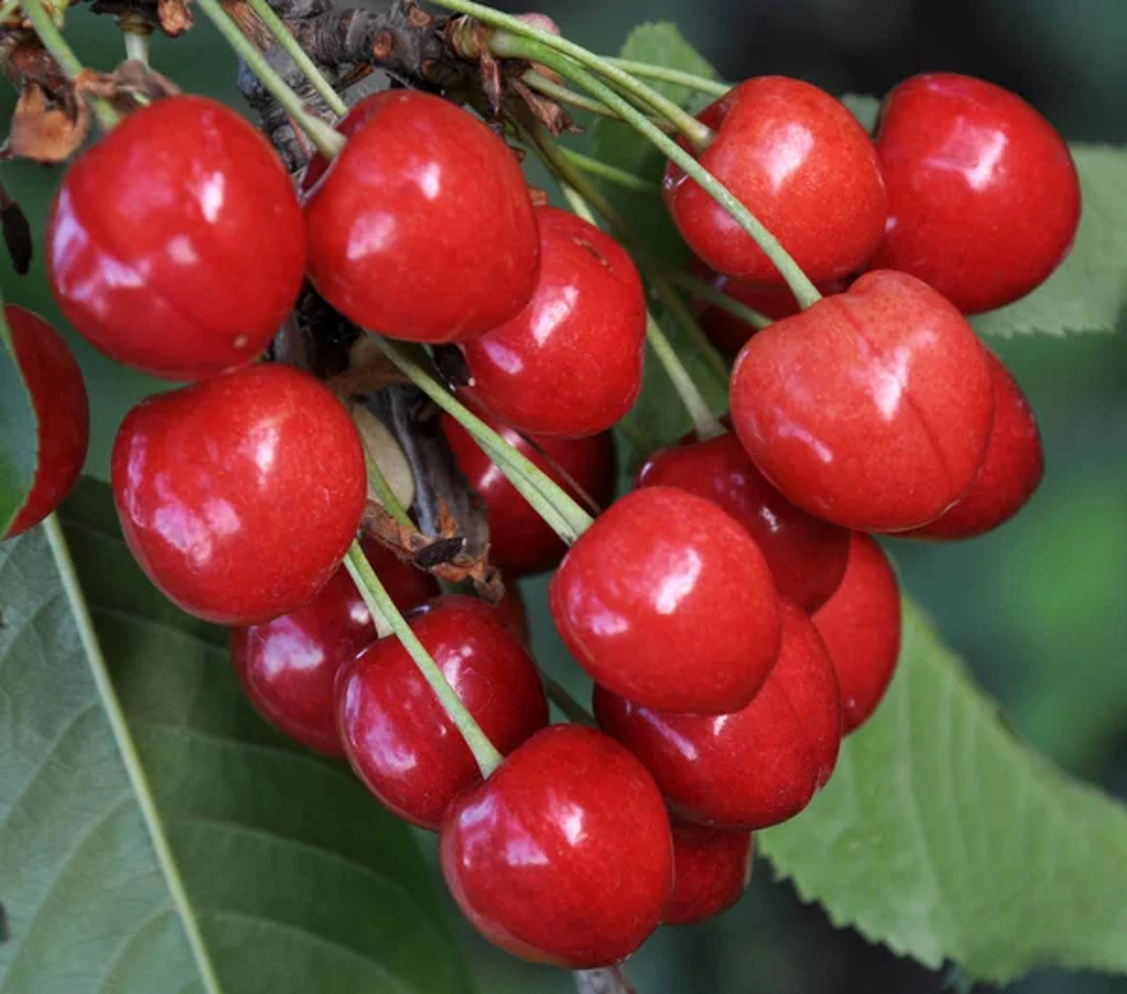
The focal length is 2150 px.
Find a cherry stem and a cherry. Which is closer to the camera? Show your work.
Cherry stem: pixel (607, 209), depth ≈ 22.4 cm
Cherry: pixel (175, 239), depth ≈ 16.9 cm
Compare the depths: 16.9 < 22.4
Answer: cherry
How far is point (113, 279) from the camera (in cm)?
16.9
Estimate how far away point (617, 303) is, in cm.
19.6
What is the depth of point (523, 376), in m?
0.192
